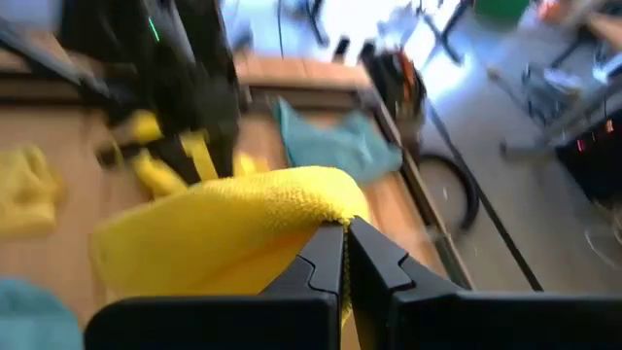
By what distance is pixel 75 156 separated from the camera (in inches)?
18.08

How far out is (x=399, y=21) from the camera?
122.69 inches

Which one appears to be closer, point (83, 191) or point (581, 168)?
point (83, 191)

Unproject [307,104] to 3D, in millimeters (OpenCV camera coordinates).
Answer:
(-18, -153, 669)

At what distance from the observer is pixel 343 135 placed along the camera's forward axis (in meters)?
0.625

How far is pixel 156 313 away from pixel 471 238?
2.022 meters

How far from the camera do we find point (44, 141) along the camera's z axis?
45.7 cm

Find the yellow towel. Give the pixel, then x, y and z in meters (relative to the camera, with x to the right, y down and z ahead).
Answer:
[326, 210], at (0.003, 0.011, 0.103)

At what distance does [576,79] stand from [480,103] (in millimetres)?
1383

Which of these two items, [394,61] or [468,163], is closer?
[394,61]

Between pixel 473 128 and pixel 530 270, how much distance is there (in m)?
1.142

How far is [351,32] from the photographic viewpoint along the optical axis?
2697 mm

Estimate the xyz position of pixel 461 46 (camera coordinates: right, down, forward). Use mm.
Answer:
(1497, -1357, 3268)

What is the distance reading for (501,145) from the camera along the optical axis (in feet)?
8.126

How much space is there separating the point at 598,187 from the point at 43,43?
325.1 centimetres

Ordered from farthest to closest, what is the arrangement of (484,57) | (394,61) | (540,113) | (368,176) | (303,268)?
(484,57), (540,113), (394,61), (368,176), (303,268)

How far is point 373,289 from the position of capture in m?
0.071

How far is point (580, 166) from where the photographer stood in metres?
2.518
